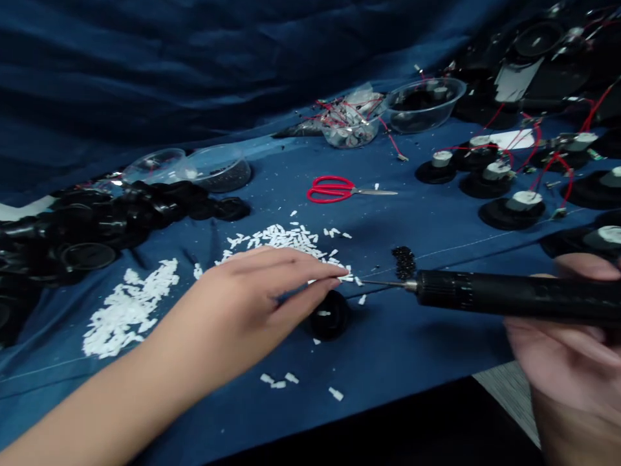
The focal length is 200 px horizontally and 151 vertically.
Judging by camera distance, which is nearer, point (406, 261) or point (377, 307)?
point (377, 307)

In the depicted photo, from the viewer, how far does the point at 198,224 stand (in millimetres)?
380

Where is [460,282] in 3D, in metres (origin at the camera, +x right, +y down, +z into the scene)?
(0.100, 0.044, 0.129)

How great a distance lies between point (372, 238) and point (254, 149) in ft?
1.384

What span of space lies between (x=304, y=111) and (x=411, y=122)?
22.8cm

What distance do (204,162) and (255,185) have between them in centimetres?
20.4

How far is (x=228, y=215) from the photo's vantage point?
0.351 meters

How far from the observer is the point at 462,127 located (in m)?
0.358

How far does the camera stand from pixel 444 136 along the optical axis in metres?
0.357

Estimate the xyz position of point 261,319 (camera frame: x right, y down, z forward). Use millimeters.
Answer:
(-30, 71, 127)

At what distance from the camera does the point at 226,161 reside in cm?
49.5

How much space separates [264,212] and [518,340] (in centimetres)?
35.8

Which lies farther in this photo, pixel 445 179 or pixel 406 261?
pixel 445 179

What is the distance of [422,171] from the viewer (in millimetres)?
314

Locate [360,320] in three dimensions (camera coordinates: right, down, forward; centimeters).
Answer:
(5.3, 12.3, 21.1)

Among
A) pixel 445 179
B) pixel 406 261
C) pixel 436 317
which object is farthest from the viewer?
pixel 445 179

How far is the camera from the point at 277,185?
0.396 m

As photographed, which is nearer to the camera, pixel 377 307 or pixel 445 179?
pixel 377 307

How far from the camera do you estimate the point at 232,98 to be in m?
0.378

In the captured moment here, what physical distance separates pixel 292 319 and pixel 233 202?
0.296 m

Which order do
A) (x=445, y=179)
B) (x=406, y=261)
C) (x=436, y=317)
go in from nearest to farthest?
(x=436, y=317), (x=406, y=261), (x=445, y=179)

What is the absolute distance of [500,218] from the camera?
0.233m

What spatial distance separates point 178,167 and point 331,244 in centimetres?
47.6
